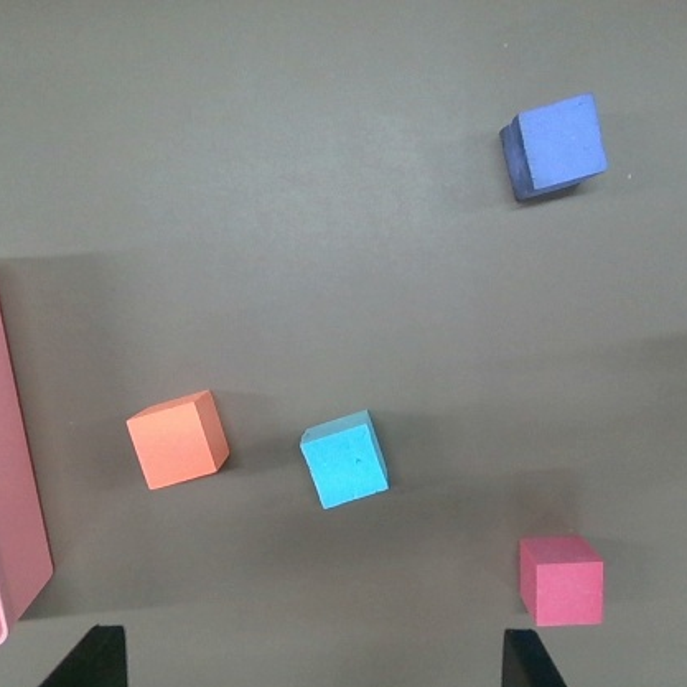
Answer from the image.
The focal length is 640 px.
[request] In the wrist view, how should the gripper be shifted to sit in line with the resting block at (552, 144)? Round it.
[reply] 16 cm right, then 23 cm up
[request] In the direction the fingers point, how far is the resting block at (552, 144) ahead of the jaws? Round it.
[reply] About 34 cm
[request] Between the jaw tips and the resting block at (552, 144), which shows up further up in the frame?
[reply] The resting block at (552, 144)
